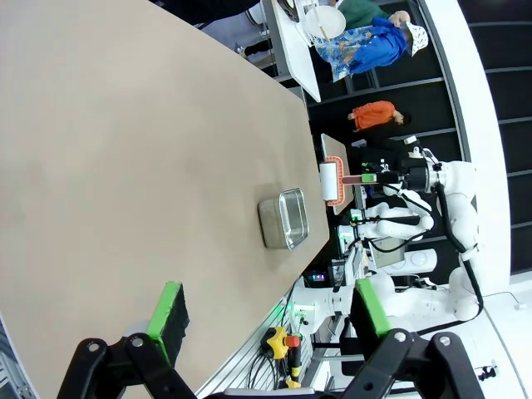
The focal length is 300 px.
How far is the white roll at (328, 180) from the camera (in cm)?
81.9
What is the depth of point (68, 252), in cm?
24.1
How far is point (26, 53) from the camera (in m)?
0.201
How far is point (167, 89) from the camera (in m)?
0.413
